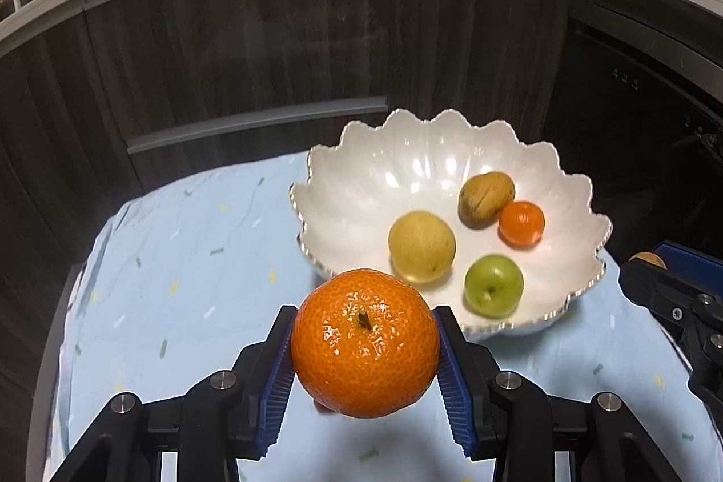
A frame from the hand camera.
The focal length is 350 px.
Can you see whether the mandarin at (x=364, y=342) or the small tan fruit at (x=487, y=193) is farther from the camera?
small tan fruit
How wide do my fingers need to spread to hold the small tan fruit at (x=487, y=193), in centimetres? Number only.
4.5
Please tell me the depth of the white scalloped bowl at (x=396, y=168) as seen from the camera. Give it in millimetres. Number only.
392
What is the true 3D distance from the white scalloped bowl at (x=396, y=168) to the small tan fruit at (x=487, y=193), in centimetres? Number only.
11.0
